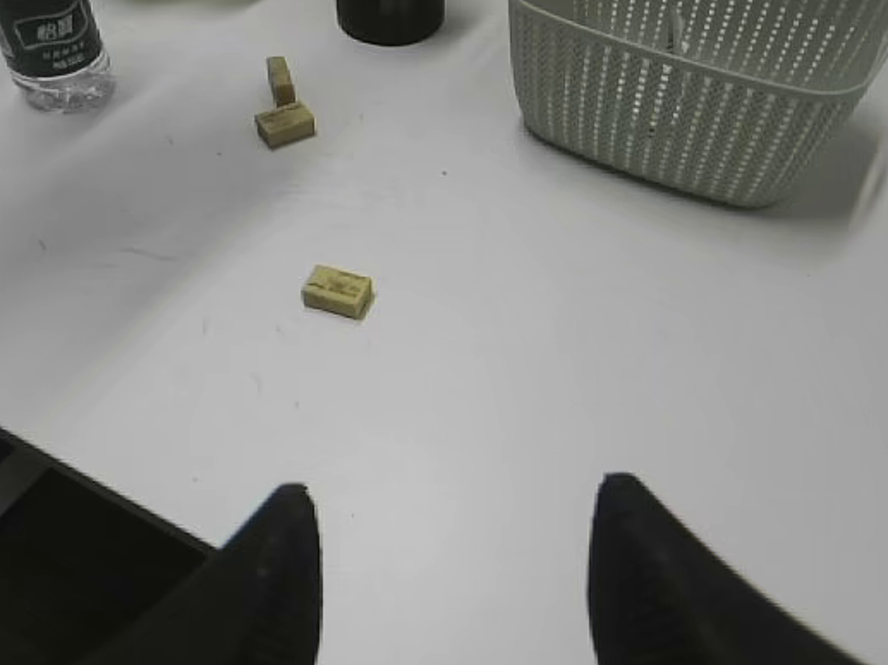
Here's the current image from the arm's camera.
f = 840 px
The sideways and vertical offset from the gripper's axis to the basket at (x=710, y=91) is 0.137 m to the right and 0.022 m up.
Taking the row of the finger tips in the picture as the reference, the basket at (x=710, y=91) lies above it.
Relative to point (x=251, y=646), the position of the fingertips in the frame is higher.
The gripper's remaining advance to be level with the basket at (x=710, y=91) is 0.356 m.
